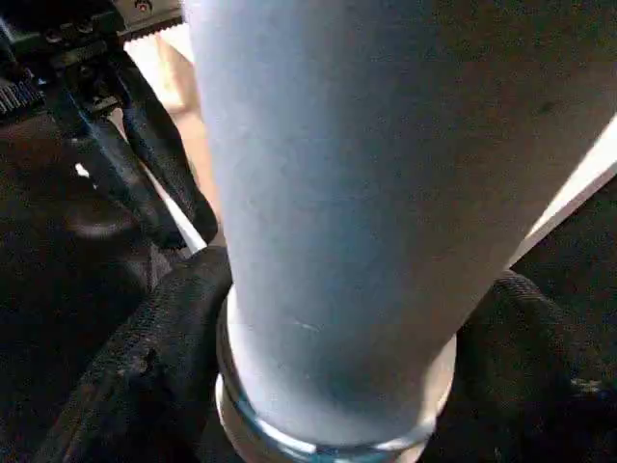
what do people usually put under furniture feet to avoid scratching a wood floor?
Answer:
Felt pads
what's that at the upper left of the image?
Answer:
It's a black mechanical gripper with two dark, padded-looking fingers.
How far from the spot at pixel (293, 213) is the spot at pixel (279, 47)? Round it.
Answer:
0.02 metres
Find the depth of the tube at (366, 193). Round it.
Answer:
0.04 metres
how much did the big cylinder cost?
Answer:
I can't tell its price from the photo.
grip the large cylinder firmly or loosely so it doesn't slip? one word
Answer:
Firmly
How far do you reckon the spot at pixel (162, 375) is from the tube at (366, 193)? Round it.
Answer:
0.05 metres
